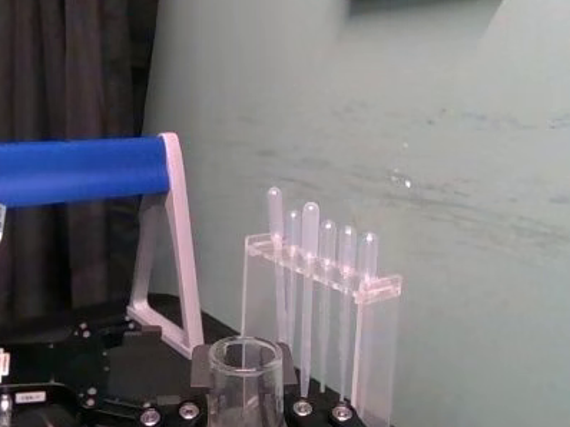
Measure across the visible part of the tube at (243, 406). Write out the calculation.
Actual span ≈ 1.9 cm
Endpoints: (208, 406), (282, 406)
Apparent span = 282 - 208 = 74 px
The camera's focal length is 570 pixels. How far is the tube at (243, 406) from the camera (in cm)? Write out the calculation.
Depth = focal length · actual span / apparent span = 570 · 1.9 / 74 = 14.6 cm
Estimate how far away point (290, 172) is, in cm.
108.0
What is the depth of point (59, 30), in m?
1.044
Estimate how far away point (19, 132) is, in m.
1.121
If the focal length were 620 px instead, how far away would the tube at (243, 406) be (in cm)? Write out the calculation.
Depth = focal length · actual span / apparent span = 620 · 1.9 / 74 = 15.9 cm
